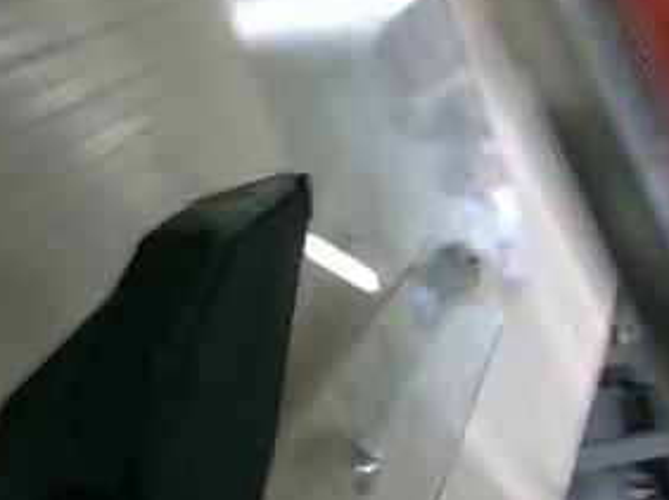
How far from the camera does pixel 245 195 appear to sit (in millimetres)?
95

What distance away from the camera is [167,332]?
2.84 inches

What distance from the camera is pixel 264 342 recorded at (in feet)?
0.297

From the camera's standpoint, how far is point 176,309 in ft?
0.244

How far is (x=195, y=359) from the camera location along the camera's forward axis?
7.3cm

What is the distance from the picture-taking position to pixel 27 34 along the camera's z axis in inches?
6.26

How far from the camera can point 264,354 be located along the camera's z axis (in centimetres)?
9.1
